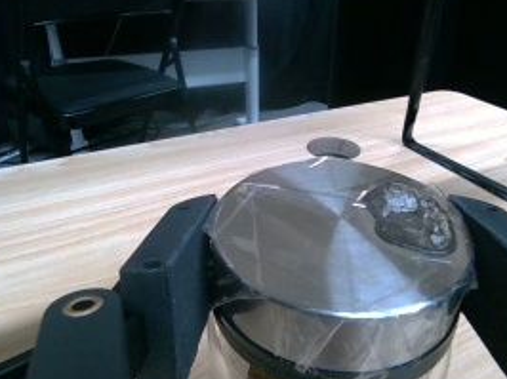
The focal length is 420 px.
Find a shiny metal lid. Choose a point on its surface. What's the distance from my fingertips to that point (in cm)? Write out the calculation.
Where the fingertips would meet: at (324, 230), depth ≈ 11.4 cm
Shiny metal lid: at (342, 244), depth ≈ 8.1 cm
Ahead = object depth - fingertip depth = 8.1 - 11.4 = -3.3 cm
Right of the fingertips ≈ 0.1 cm
Down from the fingertips ≈ 0.1 cm
Straight-line distance = √(ahead² + right² + down²) = √((-3.3)² + 0.1² + 0.1²) = 3.3 cm
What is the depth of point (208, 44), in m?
1.65
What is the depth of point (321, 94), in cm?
219.8
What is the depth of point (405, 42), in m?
1.24
